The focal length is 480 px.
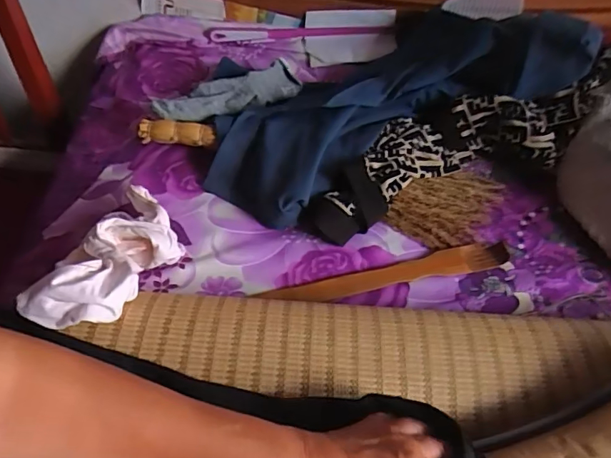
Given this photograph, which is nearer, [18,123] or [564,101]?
[564,101]

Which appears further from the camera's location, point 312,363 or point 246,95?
point 246,95

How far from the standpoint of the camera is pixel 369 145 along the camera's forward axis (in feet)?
2.08

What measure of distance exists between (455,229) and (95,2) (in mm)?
732

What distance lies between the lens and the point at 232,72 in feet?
2.38

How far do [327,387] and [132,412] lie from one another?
195 mm

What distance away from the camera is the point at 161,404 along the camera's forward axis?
0.28m

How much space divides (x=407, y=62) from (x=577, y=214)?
0.31 m

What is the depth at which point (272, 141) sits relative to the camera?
0.64 m

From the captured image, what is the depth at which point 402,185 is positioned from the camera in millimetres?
617

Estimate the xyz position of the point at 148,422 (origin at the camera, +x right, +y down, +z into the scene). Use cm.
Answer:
(-9.2, 11.3, 27.8)

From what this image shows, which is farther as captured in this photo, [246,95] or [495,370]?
[246,95]

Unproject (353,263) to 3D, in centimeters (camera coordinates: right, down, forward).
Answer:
(5.7, 4.1, 57.8)

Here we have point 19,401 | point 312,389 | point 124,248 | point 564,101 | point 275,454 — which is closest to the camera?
point 19,401

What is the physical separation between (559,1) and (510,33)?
0.24 m

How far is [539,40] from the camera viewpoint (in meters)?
0.63

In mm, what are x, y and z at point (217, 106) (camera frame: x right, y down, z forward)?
(-125, -173, 679)

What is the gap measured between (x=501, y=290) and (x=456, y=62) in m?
0.32

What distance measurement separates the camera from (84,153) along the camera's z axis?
69.0cm

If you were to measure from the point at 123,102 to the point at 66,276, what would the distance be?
424 mm

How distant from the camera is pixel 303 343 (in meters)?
0.45

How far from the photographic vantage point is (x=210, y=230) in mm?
593

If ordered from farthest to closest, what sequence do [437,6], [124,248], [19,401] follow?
1. [437,6]
2. [124,248]
3. [19,401]
